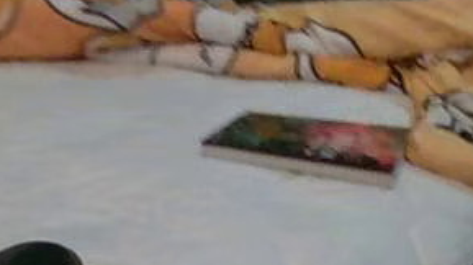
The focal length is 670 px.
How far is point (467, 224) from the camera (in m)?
0.632
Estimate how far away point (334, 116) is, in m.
0.812
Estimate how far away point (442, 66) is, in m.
0.859
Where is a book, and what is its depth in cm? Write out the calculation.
Position in the image: (315, 146)
Endpoints: (216, 131), (399, 158)
Apparent size = √((399 − 216)² + (158 − 131)²) = 185 px
Actual size ≈ 20.2 cm
Depth = focal length × actual size ÷ apparent size = 670 × 20.2 ÷ 185 = 73.2 cm
